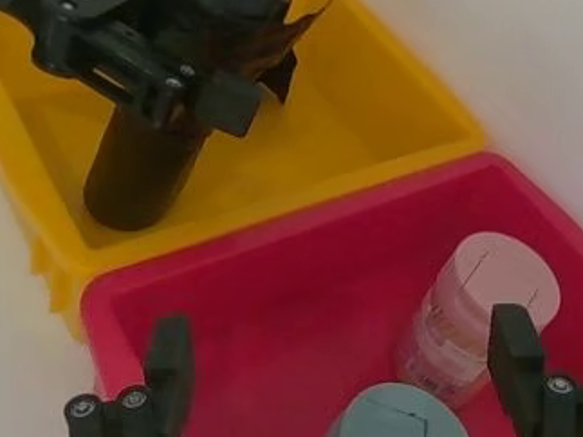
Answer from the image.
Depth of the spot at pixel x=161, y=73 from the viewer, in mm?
221
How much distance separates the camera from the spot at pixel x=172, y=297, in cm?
28.3
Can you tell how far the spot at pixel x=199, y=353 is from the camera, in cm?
33.0
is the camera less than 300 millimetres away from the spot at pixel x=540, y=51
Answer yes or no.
No
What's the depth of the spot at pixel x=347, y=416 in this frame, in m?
0.239
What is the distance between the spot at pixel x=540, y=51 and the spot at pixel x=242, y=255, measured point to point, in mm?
199
